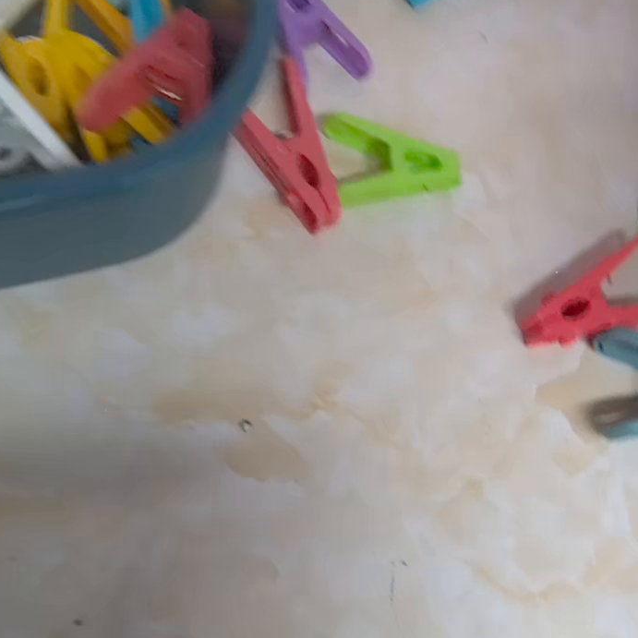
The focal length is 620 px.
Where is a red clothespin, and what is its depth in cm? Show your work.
Position in the image: (289, 159)
Endpoints: (253, 159), (321, 137)
Span in pixels = √((321 − 253)² + (159 − 137)²) = 71 px
Real span ≈ 2.2 cm
Distance from the camera = focal length × real span ÷ span in pixels = 620 × 2.2 ÷ 71 = 19.2 cm
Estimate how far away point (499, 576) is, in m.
0.19
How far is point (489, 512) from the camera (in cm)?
19.6
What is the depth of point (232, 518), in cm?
17.9
